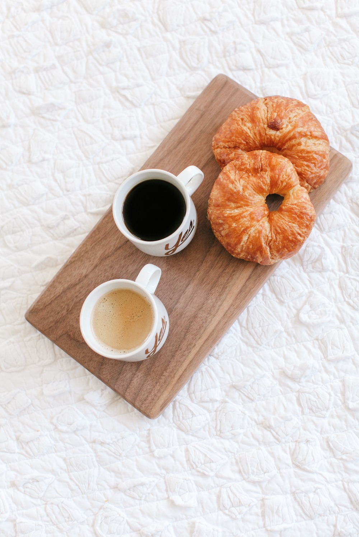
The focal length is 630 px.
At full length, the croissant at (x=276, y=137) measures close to 5 in.
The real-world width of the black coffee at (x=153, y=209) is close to 3 in.
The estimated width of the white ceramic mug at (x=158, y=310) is 4 in.
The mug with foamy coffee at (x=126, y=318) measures 4 in across.
